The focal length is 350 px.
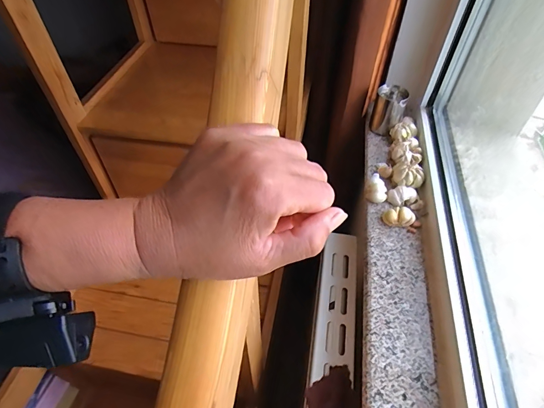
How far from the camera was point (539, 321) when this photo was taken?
481mm

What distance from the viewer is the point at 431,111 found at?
2.364 feet

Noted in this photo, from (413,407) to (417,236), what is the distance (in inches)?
9.98

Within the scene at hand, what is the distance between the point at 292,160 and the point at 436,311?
0.38m

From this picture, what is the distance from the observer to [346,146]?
80.8 centimetres

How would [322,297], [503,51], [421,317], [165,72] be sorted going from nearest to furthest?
1. [421,317]
2. [322,297]
3. [503,51]
4. [165,72]

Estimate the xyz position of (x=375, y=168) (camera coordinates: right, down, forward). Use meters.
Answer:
(0.198, -0.067, 0.662)

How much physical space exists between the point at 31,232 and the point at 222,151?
0.11m

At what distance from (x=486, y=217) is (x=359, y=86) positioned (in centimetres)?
34.2

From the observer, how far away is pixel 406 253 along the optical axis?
0.54 meters

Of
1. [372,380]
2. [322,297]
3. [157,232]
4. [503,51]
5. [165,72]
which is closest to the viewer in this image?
[157,232]

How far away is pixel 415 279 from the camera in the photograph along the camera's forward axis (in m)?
0.51

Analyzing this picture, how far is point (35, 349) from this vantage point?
197 mm

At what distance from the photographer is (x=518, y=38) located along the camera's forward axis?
0.64 meters

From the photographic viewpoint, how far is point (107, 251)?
19.1 centimetres

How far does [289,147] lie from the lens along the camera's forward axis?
0.22 meters

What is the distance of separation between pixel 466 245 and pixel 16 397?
857 mm

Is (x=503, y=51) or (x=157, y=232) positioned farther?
(x=503, y=51)

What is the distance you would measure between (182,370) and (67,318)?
0.248ft

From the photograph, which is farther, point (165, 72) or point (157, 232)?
point (165, 72)

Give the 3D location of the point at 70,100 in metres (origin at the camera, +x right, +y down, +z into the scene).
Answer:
(-0.419, -0.216, 0.720)

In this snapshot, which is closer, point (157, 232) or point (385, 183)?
point (157, 232)

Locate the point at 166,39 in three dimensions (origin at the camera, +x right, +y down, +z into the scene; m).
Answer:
(-0.303, -0.474, 0.999)
